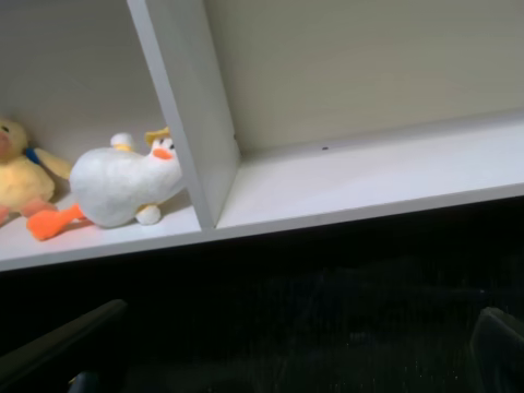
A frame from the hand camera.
<question>To widen the gap between the white plush duck at [124, 181] and the yellow plush duck at [11, 175] by moving only the white plush duck at [124, 181], should it be shoved left or right in the image?
A) right B) left</question>
<answer>A</answer>
<question>For an arm entering from the right edge of the camera's view, which of the yellow plush duck at [11, 175] or the white plush duck at [124, 181] is first in line?
A) the white plush duck B) the yellow plush duck</question>
<answer>A</answer>
